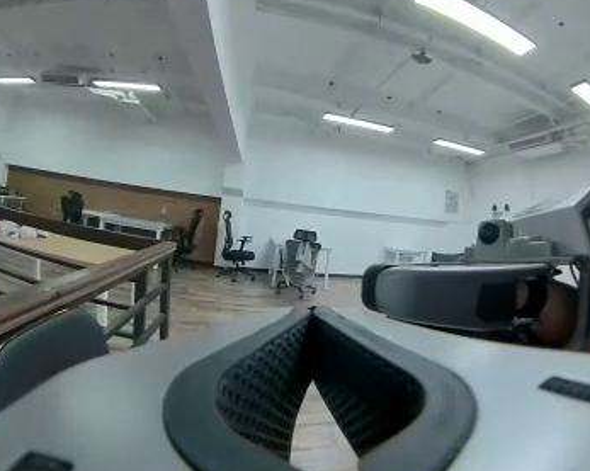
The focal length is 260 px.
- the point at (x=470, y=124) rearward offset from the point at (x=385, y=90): 0.65 m
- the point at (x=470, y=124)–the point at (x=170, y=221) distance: 6.43 m
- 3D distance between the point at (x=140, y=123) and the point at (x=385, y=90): 4.78 m
